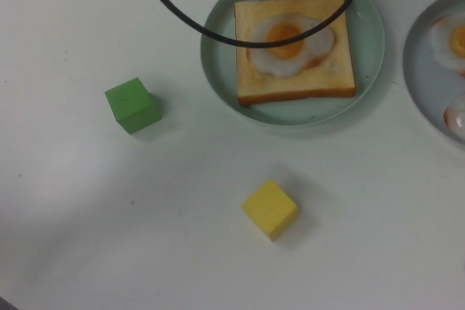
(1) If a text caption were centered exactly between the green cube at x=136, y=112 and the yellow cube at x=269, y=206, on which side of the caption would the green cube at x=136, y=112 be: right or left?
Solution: Left
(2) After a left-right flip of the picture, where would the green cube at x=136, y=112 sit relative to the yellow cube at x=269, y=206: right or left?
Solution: Right
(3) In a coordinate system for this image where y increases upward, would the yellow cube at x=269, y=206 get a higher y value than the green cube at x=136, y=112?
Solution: No
